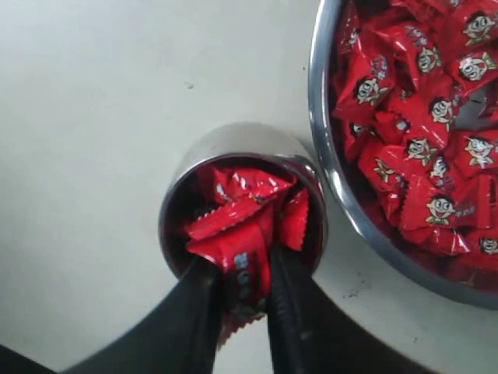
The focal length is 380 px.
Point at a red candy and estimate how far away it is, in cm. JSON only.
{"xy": [431, 206], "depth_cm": 19.5}
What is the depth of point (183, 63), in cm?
21.3
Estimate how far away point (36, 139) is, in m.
0.229
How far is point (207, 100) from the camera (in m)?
0.217
